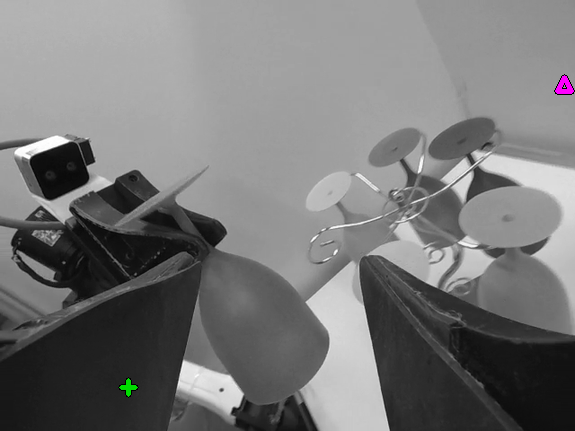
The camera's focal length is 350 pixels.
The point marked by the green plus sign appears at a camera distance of 8.0 cm.
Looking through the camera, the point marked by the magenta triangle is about 63.3 cm away.
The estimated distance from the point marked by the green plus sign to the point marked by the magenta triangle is 82.1 cm.
